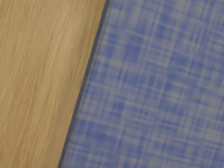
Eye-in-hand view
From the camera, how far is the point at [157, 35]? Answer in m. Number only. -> 0.151
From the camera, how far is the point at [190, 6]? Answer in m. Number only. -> 0.152
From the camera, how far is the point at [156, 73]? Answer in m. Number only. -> 0.152
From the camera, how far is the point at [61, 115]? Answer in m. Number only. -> 1.054
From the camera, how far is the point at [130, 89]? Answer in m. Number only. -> 0.151
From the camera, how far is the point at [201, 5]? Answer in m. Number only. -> 0.153
